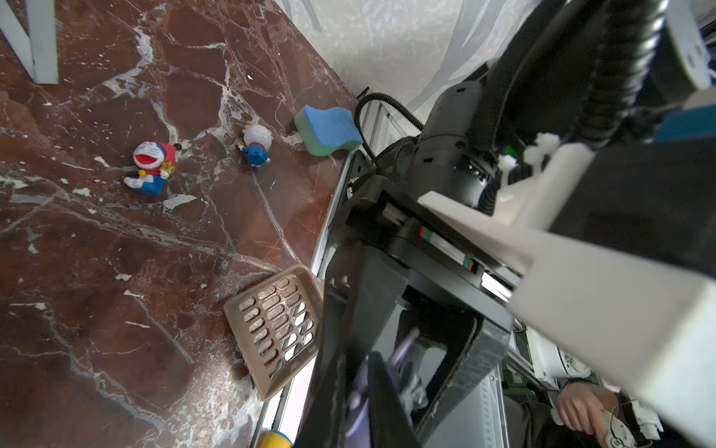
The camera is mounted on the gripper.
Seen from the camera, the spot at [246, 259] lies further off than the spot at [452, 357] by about 0.154 m.
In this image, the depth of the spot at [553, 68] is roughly 0.106 m.
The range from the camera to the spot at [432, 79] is 0.562 m.
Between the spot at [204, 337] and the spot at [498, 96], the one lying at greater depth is the spot at [204, 337].
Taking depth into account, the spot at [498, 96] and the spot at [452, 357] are 0.119 m apart.
